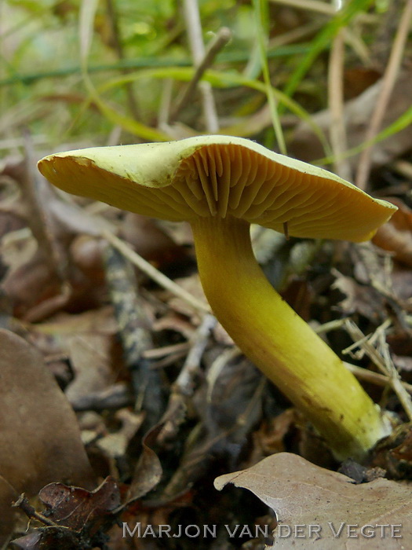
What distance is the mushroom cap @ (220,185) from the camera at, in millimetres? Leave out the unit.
89
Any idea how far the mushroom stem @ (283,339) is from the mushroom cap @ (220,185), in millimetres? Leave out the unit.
26
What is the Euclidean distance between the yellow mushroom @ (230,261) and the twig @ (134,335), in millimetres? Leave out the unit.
34
